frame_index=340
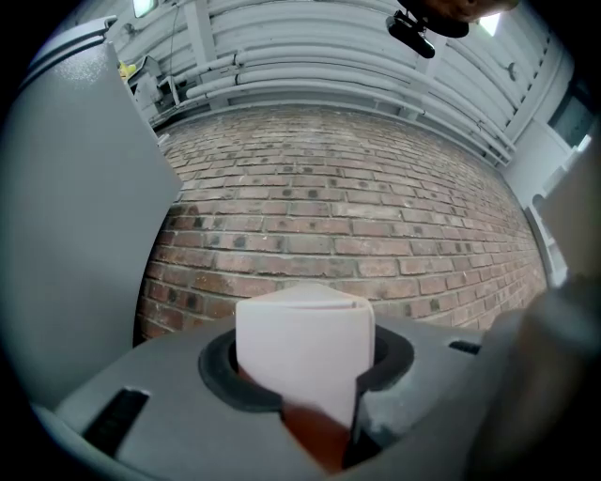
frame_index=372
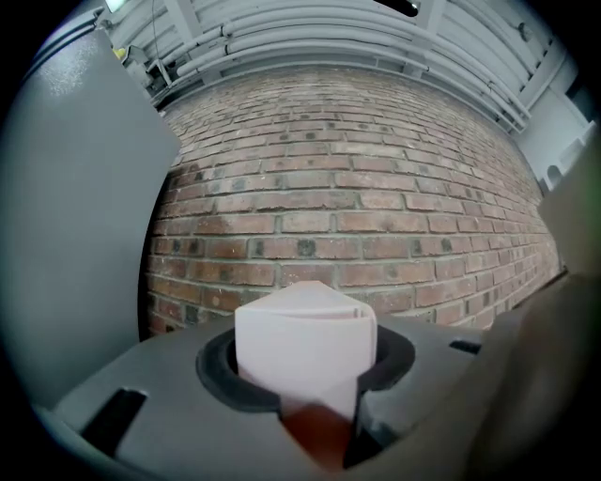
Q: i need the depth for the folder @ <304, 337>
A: 7.0 cm
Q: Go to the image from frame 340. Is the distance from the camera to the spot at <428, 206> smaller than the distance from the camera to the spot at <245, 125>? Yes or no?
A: yes
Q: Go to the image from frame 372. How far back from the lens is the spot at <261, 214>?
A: 32.3 cm
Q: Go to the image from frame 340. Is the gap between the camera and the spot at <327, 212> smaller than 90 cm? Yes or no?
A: yes
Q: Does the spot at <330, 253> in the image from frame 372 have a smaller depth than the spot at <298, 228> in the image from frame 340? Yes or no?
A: yes
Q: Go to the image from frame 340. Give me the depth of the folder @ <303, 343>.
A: 6.9 cm
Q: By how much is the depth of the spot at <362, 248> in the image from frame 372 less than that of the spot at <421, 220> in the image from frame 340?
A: 11.7 cm
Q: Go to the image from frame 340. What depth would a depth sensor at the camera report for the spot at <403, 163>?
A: 54.1 cm
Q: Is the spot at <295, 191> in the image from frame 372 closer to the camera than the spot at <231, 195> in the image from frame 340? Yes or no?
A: yes
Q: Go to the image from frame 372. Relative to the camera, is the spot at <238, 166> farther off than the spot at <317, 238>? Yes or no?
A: yes
